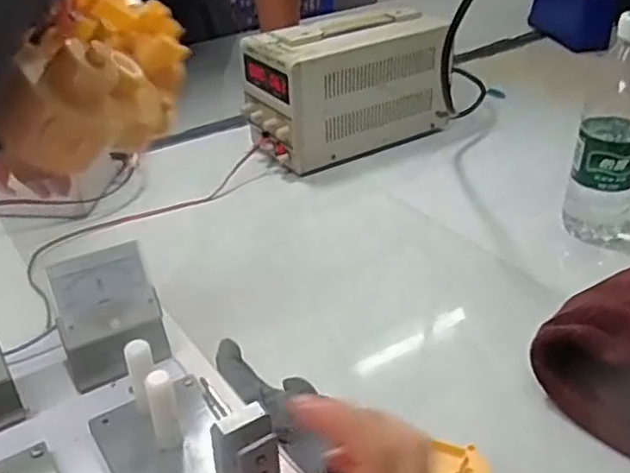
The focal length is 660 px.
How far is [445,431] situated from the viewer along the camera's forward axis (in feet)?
1.62

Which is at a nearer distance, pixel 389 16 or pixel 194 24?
pixel 389 16

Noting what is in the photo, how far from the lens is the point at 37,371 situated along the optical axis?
0.44 meters

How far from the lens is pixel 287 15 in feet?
3.57

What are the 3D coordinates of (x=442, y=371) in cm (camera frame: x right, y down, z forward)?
(10.6, 11.2, 54.8)

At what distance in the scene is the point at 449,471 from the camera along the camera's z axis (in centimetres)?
42.1

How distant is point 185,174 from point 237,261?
9.49 inches

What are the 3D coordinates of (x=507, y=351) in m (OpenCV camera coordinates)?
(0.165, 0.099, 0.564)

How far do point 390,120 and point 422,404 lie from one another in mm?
466

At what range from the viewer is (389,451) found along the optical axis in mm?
264

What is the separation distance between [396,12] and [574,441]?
0.60m

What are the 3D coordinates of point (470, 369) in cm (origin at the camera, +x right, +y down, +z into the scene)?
(12.9, 11.1, 54.9)

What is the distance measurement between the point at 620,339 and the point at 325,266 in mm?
284

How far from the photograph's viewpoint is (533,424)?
1.631ft

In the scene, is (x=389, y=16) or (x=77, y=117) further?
(x=389, y=16)

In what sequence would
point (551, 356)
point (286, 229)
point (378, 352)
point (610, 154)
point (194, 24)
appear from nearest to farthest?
point (551, 356) → point (378, 352) → point (610, 154) → point (286, 229) → point (194, 24)

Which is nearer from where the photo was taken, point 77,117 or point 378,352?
point 77,117

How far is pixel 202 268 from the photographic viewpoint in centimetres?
67.0

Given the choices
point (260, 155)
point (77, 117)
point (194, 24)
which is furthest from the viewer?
point (194, 24)

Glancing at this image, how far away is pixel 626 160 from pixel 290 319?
359mm

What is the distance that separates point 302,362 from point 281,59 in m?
0.39

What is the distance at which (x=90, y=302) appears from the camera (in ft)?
1.41

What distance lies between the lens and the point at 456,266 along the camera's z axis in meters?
0.66
